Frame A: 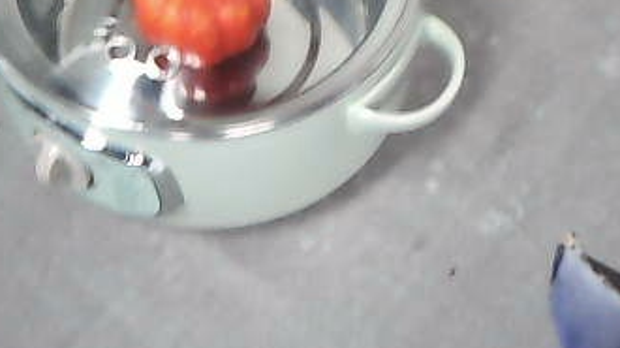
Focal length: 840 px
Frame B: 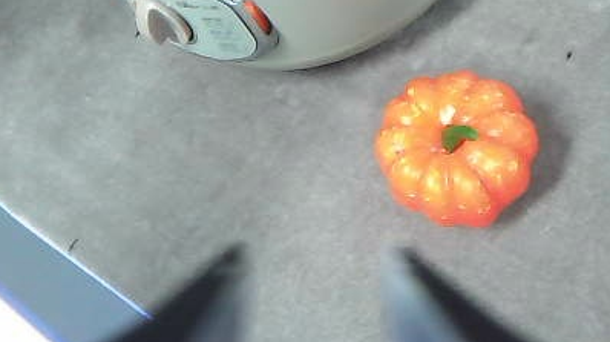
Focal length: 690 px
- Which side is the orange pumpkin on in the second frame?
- right
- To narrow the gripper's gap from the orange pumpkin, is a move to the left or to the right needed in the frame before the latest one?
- left
